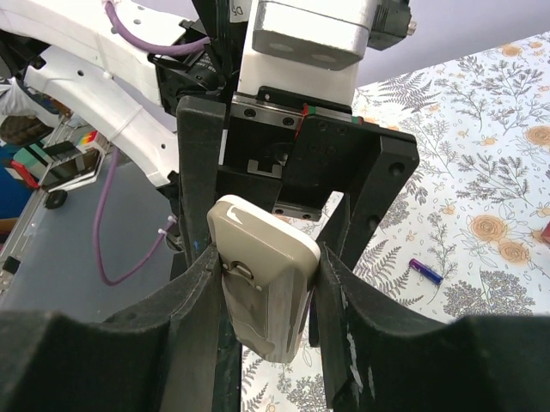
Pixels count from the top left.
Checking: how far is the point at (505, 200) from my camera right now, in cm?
44.0cm
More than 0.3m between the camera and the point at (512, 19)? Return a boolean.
True
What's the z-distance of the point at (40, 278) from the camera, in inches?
25.4in
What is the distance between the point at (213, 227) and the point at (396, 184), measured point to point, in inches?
3.8in
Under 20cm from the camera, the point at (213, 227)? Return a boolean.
True
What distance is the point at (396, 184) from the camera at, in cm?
17.3cm
